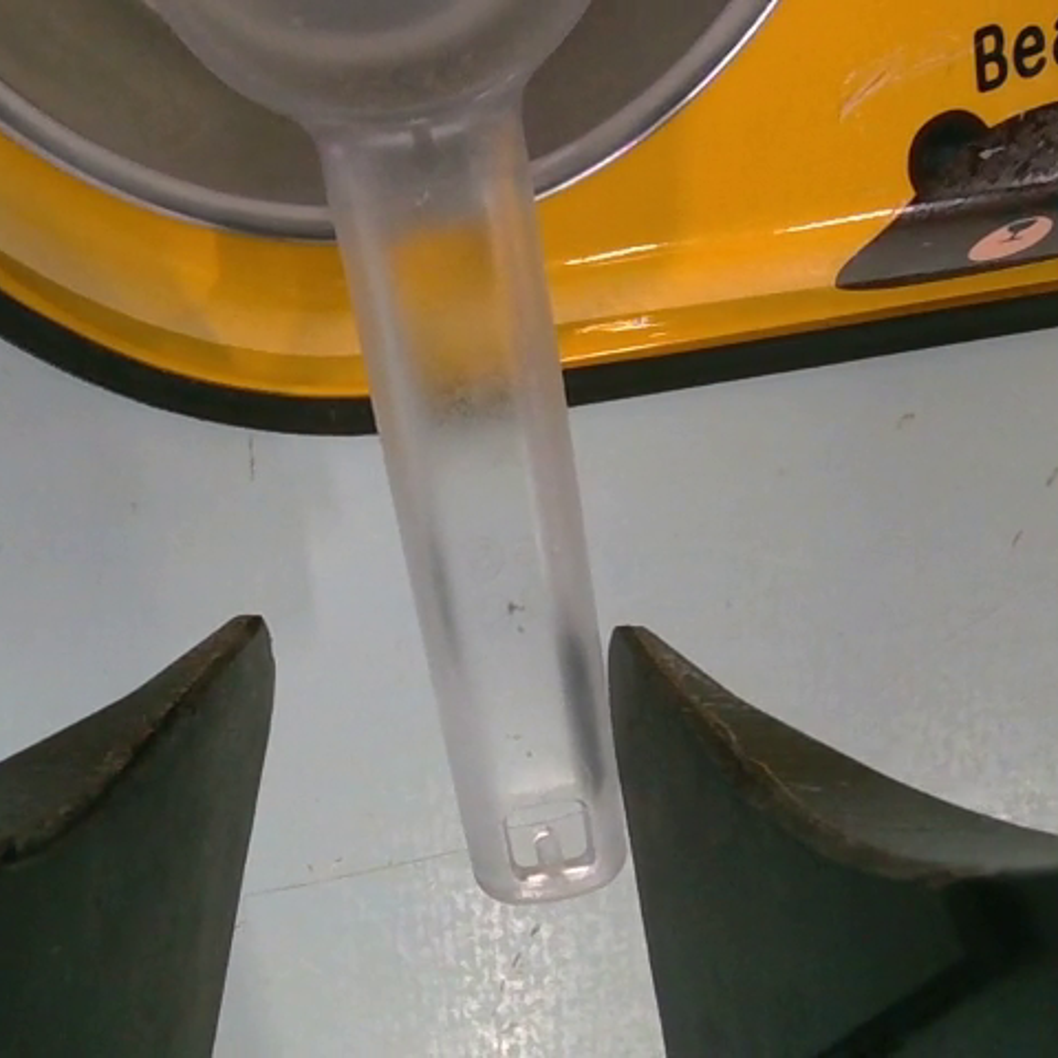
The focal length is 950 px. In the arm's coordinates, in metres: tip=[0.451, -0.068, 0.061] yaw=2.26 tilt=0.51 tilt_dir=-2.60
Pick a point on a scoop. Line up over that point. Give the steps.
Scoop: at (395, 76)
Going straight down, the gripper lands at: (430, 643)
Gap right in the image: about -0.004 m
Gap up in the image: about 0.080 m
Image right, in the arm's axes = (cos(yaw), sin(yaw)) = (cos(2.26), sin(2.26)) = (-0.636, 0.772)
Image up, in the arm's axes = (-sin(yaw), cos(yaw)) = (-0.772, -0.636)
Move = gap right * image right + gap up * image up = -0.004 * (-0.636, 0.772) + 0.080 * (-0.772, -0.636) = (-0.059, -0.054) m
Target = tip + move = (0.451, -0.068) + (-0.059, -0.054) = (0.392, -0.122) m
Length of the move = sqrt((-0.059)^2 + (-0.054)^2) = 0.080 m
Lined up before moving (within 0.02 m)? 0.080 >= 0.02, so no
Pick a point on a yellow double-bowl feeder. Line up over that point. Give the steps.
Yellow double-bowl feeder: at (856, 177)
Going straight down, the gripper lands at: (430, 643)
Gap right in the image: about 0.062 m
Gap up in the image: about 0.068 m
Image right, in the arm's axes = (cos(yaw), sin(yaw)) = (cos(2.26), sin(2.26)) = (-0.636, 0.772)
Image up, in the arm's axes = (-sin(yaw), cos(yaw)) = (-0.772, -0.636)
Move = gap right * image right + gap up * image up = 0.062 * (-0.636, 0.772) + 0.068 * (-0.772, -0.636) = (-0.092, 0.005) m
Target = tip + move = (0.451, -0.068) + (-0.092, 0.005) = (0.359, -0.063) m
Length of the move = sqrt((-0.092)^2 + 0.005^2) = 0.092 m
Lined up before moving (within 0.02 m)? 0.092 >= 0.02, so no
